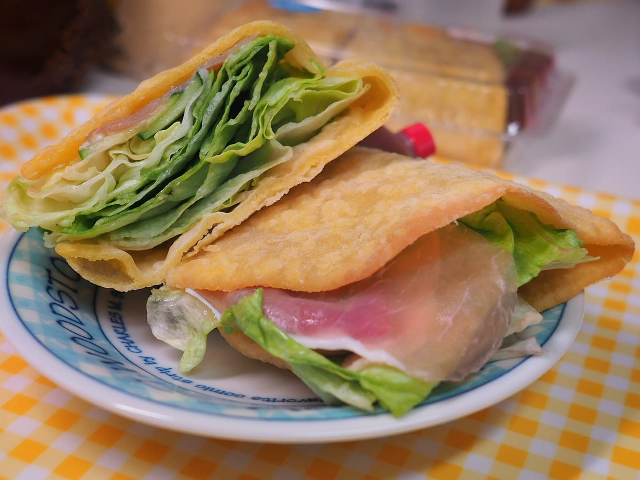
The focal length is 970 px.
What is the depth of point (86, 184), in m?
0.29
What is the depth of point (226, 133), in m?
0.30
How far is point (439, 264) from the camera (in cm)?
28.0
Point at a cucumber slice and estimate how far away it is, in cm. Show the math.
Location: (172, 109)
Edges: (143, 139), (201, 77)
Size in the image = √((201 - 143)² + (139 - 77)²) = 85 px
True size ≈ 2.7 cm
Distance from the camera = focal length · true size / size in the image = 970 · 2.7 / 85 = 30.8 cm
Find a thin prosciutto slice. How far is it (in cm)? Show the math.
Location: (406, 309)
Edges: (212, 306), (516, 296)
Size in the image = √((516 - 212)² + (306 - 296)²) = 304 px
True size ≈ 8.4 cm
Distance from the camera = focal length · true size / size in the image = 970 · 8.4 / 304 = 26.8 cm
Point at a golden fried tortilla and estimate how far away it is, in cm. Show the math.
Location: (384, 227)
Edges: (170, 272), (628, 237)
Size in the image = √((628 - 170)² + (272 - 237)²) = 459 px
True size ≈ 13.7 cm
Distance from the camera = focal length · true size / size in the image = 970 · 13.7 / 459 = 29.0 cm
